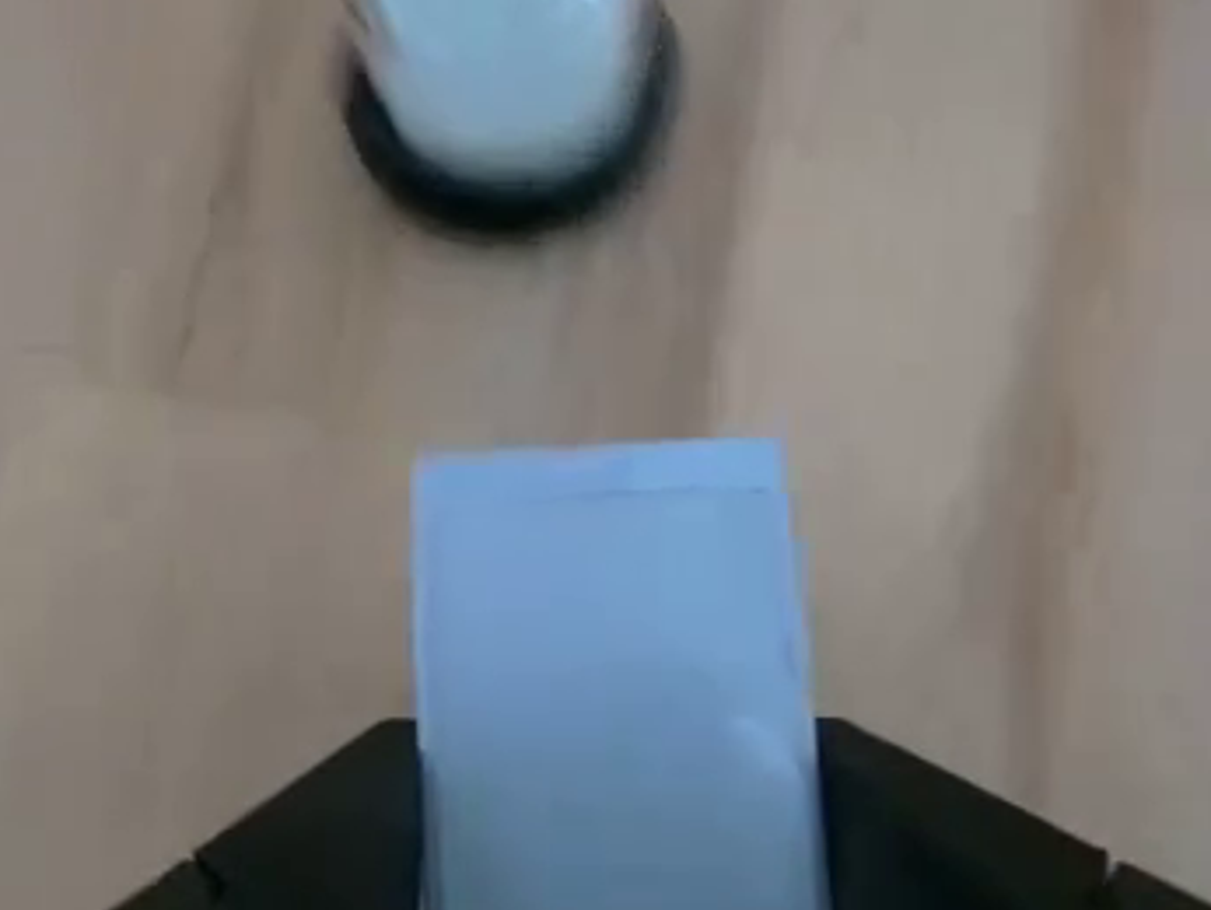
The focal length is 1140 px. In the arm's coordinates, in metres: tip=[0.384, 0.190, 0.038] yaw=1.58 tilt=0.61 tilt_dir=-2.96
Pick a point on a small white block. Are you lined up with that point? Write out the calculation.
Small white block: at (617, 775)
Where the gripper would land if it went straight down: (610, 757)
Offset right in the picture ≈ 0.001 m
Offset up in the picture ≈ -0.002 m
Picture right, in the arm's axes = (cos(yaw), sin(yaw)) = (cos(1.58), sin(1.58)) = (-0.009, 1.000)
Picture up, in the arm's axes = (-sin(yaw), cos(yaw)) = (-1.000, -0.009)
Move = offset right × picture right + offset up × picture up = 0.001 × (-0.009, 1.000) + (-0.002) × (-1.000, -0.009) = (0.002, 0.001) m
Goal = tip + move = (0.384, 0.190) + (0.002, 0.001) = (0.386, 0.191) m
Length of the move = √(0.002² + 0.001²) = 0.002 m
Lined up (within 0.02 m)? 0.002 < 0.02, so yes
